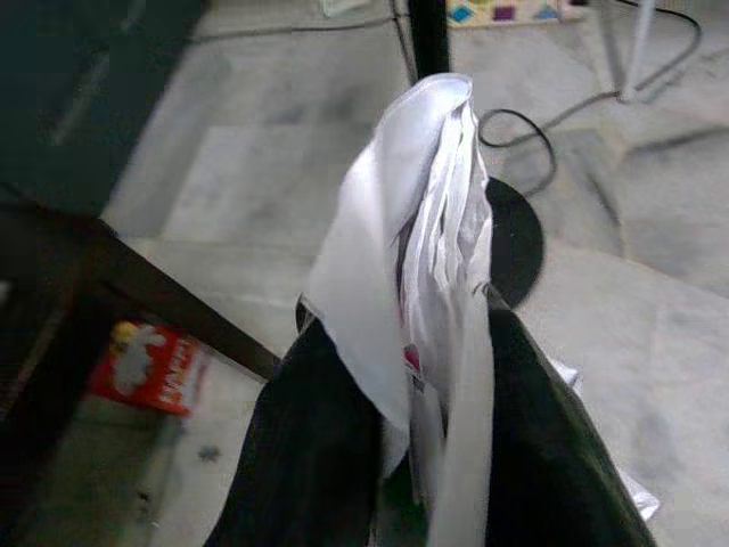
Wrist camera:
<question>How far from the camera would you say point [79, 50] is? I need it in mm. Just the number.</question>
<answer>870</answer>
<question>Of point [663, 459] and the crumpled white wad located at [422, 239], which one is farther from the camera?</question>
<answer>point [663, 459]</answer>
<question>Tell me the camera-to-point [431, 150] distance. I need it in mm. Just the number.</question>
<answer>96</answer>
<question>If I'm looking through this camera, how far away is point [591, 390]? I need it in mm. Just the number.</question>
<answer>630</answer>
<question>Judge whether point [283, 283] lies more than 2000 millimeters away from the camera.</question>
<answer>no</answer>
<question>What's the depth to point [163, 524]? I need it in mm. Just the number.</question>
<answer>687</answer>
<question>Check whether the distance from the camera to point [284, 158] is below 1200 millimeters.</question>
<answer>yes</answer>
